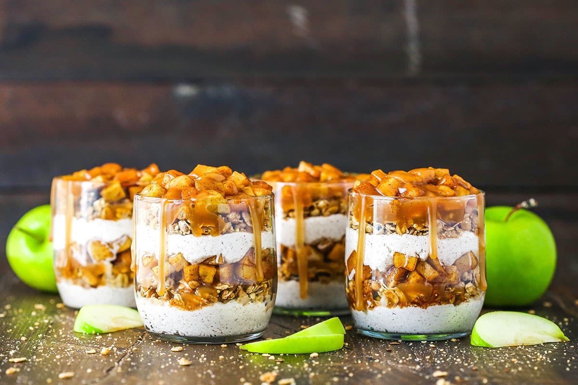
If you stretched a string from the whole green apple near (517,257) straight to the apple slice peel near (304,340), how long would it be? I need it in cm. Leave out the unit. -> 19
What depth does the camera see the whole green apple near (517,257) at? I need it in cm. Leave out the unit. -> 78
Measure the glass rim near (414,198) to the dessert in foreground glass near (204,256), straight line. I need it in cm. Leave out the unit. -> 13
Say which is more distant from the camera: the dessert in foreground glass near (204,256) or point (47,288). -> point (47,288)
